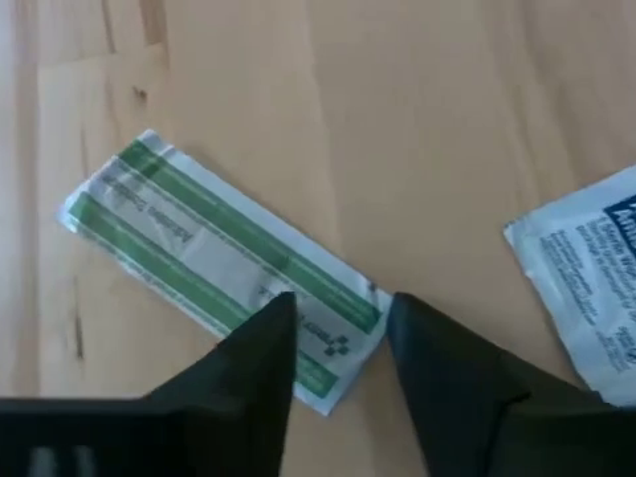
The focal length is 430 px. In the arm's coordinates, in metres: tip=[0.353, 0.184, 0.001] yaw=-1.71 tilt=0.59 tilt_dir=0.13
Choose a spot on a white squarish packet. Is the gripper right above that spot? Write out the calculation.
White squarish packet: pixel (624, 292)
Where the gripper would land: (355, 317)
Gap right in the image ~ 0.065 m
Gap up in the image ~ 0.005 m
Image right, in the arm's axes = (cos(yaw), sin(yaw)) = (cos(-1.71), sin(-1.71)) = (-0.139, -0.990)
Image up, in the arm's axes = (-sin(yaw), cos(yaw)) = (0.990, -0.139)
Move = gap right * image right + gap up * image up = 0.065 * (-0.139, -0.990) + 0.005 * (0.990, -0.139) = (-0.004, -0.065) m
Goal = tip + move = (0.353, 0.184) + (-0.004, -0.065) = (0.349, 0.119) m
Length of the move = sqrt((-0.004)**2 + (-0.065)**2) = 0.065 m
Lined up (within 0.02 m)? 0.065 >= 0.02, so no
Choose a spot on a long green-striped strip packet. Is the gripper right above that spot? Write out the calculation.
Long green-striped strip packet: pixel (207, 259)
Where the gripper would land: (355, 317)
Gap right in the image ~ -0.040 m
Gap up in the image ~ 0.016 m
Image right, in the arm's axes = (cos(yaw), sin(yaw)) = (cos(-1.71), sin(-1.71)) = (-0.139, -0.990)
Image up, in the arm's axes = (-sin(yaw), cos(yaw)) = (0.990, -0.139)
Move = gap right * image right + gap up * image up = -0.040 * (-0.139, -0.990) + 0.016 * (0.990, -0.139) = (0.021, 0.037) m
Goal = tip + move = (0.353, 0.184) + (0.021, 0.037) = (0.374, 0.221) m
Length of the move = sqrt(0.021**2 + 0.037**2) = 0.043 m
Lined up (within 0.02 m)? 0.043 >= 0.02, so no
